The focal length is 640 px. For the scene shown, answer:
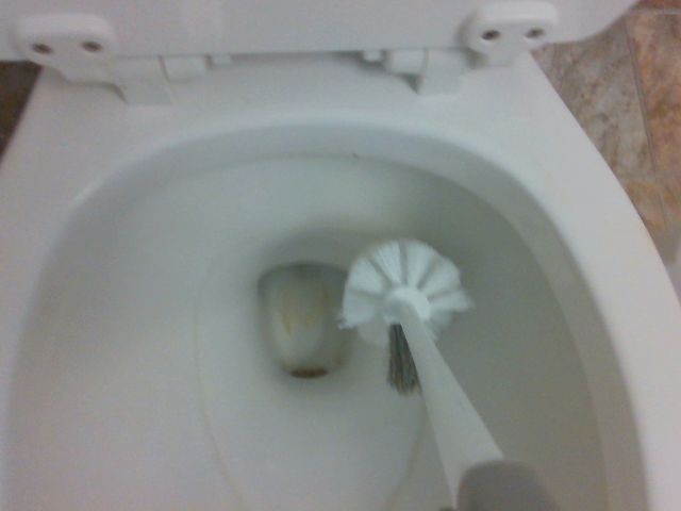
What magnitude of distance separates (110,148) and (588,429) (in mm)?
269

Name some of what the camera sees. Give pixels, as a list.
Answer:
- brush (407,301)

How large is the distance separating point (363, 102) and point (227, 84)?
6.6 cm

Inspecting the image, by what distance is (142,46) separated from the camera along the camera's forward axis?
26.3 centimetres

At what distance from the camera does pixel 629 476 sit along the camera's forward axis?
295mm

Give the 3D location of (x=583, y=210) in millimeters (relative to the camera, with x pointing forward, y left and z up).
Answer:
(318, -118, 18)

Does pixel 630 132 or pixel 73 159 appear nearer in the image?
pixel 73 159

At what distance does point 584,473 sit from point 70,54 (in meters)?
0.303

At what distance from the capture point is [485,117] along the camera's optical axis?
1.056ft

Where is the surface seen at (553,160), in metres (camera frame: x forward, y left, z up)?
(0.322, -0.105, 0.043)

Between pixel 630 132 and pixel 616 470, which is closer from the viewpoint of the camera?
pixel 616 470

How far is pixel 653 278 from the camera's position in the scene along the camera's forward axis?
1.020ft

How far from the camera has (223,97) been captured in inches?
12.13

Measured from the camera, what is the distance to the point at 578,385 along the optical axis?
1.076ft

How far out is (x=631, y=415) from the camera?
29.5 cm

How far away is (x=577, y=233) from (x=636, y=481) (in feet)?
0.378

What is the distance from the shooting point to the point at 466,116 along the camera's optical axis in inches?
12.62
